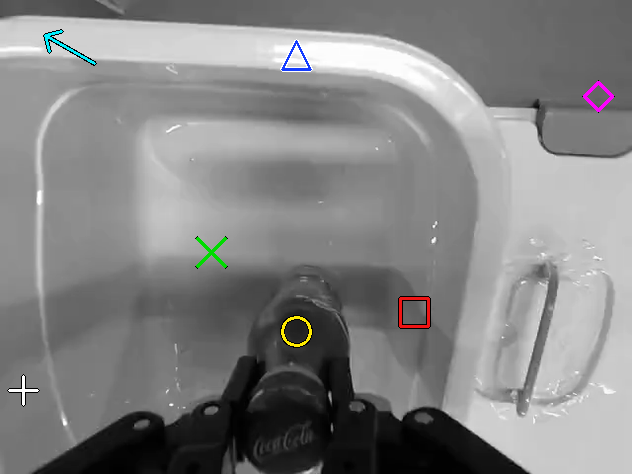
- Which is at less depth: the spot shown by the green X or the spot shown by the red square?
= spot shown by the red square
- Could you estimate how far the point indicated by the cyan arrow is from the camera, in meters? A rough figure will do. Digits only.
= 0.13
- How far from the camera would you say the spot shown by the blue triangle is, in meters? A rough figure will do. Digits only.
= 0.13
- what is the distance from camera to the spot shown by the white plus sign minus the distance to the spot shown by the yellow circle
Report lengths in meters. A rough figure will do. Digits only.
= 0.04
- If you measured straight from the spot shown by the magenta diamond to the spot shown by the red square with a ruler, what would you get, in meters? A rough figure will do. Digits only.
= 0.19
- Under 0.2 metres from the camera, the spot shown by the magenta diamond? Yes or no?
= no
